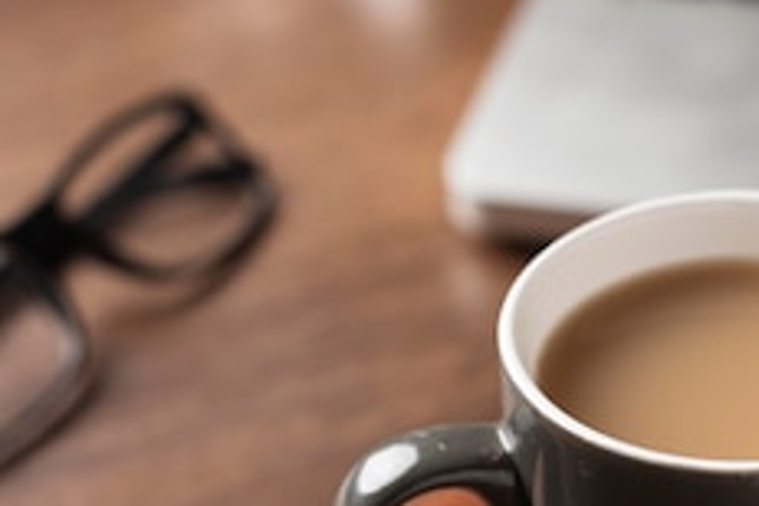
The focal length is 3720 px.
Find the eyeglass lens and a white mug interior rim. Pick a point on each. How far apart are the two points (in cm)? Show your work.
Eyeglass lens: pixel (165, 192), depth ≈ 90.1 cm
White mug interior rim: pixel (747, 238), depth ≈ 69.6 cm
Difference in the image plane ≈ 14.0 cm
Depth difference = 90.1 - 69.6 = 20.5 cm
Distance = sqrt(difference in the image plane^2 + depth difference^2) = sqrt(14.0^2 + 20.5^2) = 24.8 cm
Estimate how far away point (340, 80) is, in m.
0.957
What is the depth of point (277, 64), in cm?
96.2
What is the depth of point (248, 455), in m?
0.819
